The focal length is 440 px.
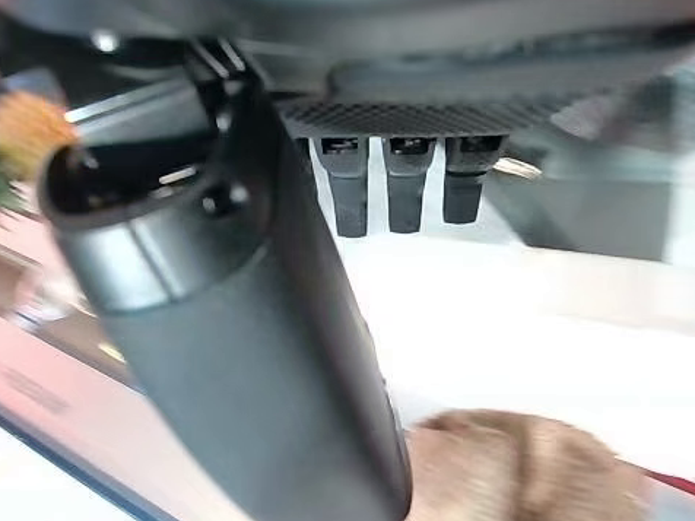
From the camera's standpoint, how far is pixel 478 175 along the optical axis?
0.15m

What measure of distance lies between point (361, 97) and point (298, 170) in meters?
0.01

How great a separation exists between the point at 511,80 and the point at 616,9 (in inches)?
0.61

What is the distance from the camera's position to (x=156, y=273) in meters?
0.06

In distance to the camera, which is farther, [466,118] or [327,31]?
[466,118]

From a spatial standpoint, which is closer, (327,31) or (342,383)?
(327,31)

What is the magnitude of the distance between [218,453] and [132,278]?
0.126 ft

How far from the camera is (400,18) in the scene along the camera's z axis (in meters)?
0.05

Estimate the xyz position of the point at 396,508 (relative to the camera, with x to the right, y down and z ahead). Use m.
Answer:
(0.012, 0.059, 0.106)

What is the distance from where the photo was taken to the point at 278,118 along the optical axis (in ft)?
0.22

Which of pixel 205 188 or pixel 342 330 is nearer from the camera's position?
pixel 205 188

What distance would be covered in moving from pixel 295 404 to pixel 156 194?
4.0 centimetres

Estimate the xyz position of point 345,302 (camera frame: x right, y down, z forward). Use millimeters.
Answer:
(0, 7, 80)

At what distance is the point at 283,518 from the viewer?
3.72 inches

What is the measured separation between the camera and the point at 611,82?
0.198 ft

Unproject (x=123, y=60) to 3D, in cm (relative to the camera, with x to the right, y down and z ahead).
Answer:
(-2.6, -2.4, 5.4)

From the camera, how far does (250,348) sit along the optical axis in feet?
0.22

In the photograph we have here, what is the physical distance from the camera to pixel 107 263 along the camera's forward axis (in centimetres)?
5.6

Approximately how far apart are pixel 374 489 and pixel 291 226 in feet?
0.21

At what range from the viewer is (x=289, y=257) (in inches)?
2.62
